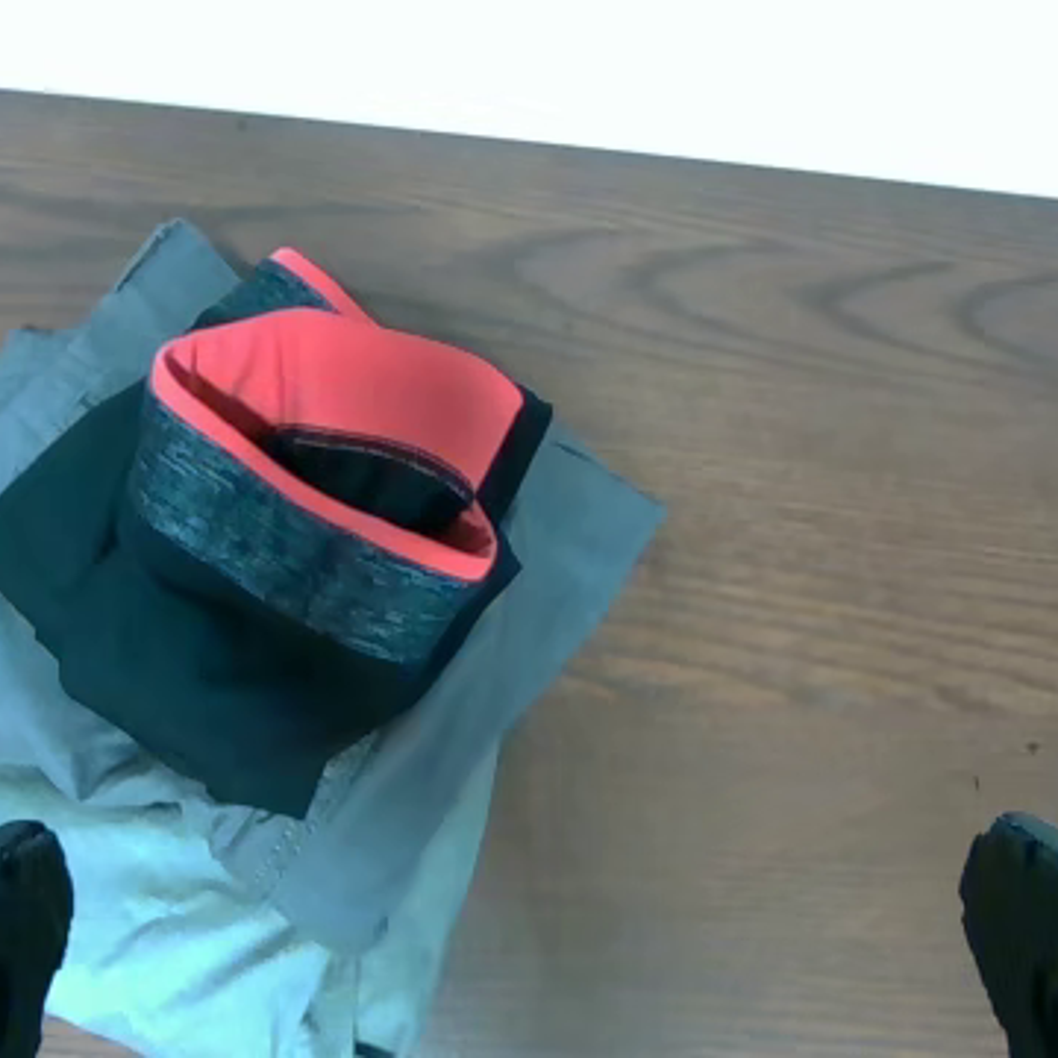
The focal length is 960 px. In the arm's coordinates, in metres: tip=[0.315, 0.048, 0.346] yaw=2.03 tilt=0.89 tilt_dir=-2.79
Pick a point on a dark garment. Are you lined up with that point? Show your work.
Dark garment: at (251, 633)
Going straight down, the gripper lands at: (417, 936)
Gap right in the picture ~ -0.065 m
Gap up in the picture ~ 0.096 m
Picture right, in the arm's axes = (cos(yaw), sin(yaw)) = (cos(2.03), sin(2.03)) = (-0.443, 0.896)
Picture up, in the arm's axes = (-sin(yaw), cos(yaw)) = (-0.896, -0.443)
Move = gap right * picture right + gap up * picture up = -0.065 * (-0.443, 0.896) + 0.096 * (-0.896, -0.443) = (-0.057, -0.101) m
Target = tip + move = (0.315, 0.048) + (-0.057, -0.101) = (0.258, -0.053) m
Distance to move = sqrt((-0.057)**2 + (-0.101)**2) = 0.116 m
Lined up (within 0.02 m)? 0.116 >= 0.02, so no
